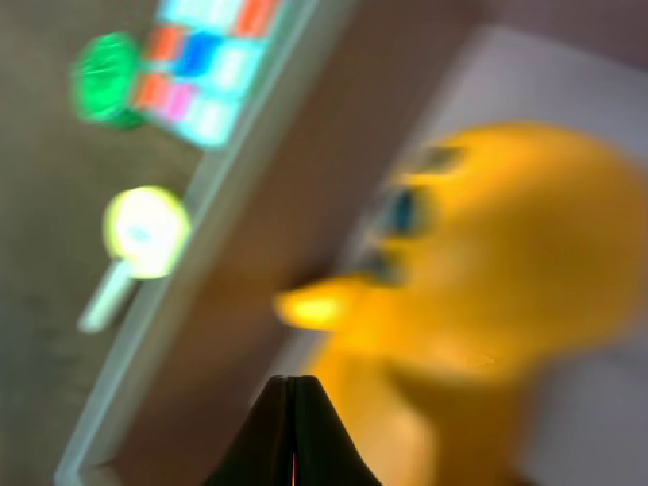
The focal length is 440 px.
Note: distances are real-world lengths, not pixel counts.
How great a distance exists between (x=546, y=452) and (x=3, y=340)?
1.221ft

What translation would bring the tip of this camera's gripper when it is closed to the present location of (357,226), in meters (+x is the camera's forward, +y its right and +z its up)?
(0.085, 0.021, 0.041)

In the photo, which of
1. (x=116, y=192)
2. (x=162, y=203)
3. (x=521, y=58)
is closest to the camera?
(x=521, y=58)

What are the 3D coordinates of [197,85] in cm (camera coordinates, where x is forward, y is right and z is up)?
(15.7, -4.6, 5.8)

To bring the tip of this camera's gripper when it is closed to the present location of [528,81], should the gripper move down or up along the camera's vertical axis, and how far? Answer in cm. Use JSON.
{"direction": "up", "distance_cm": 9.1}

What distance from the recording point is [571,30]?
0.148 m

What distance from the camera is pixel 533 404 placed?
148 millimetres

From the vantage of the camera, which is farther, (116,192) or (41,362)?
(41,362)

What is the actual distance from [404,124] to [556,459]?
0.404 ft

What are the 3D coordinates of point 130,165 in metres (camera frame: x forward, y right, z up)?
(0.261, -0.120, 0.048)

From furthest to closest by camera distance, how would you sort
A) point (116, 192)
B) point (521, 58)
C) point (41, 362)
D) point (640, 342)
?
point (41, 362), point (116, 192), point (521, 58), point (640, 342)

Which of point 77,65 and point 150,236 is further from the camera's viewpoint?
point 77,65

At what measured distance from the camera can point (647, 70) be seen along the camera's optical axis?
14.2cm

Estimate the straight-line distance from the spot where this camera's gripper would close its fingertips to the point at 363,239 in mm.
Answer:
97

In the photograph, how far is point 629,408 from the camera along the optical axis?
13.7 centimetres

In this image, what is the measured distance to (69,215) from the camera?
0.951ft

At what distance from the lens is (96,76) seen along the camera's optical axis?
246mm

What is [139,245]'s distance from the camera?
22.7cm

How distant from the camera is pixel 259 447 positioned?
6.3 centimetres

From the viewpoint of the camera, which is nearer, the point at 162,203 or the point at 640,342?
the point at 640,342

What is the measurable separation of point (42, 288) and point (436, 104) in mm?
293

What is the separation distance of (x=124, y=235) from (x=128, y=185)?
0.045m

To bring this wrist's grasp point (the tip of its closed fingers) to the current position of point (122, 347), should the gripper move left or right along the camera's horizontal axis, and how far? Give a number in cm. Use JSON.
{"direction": "left", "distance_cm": 11.3}

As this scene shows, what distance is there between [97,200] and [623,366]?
28.2cm

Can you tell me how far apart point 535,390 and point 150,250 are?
183 millimetres

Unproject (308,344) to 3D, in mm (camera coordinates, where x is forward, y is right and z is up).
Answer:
(186, -7, -43)

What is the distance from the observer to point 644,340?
13.6 cm
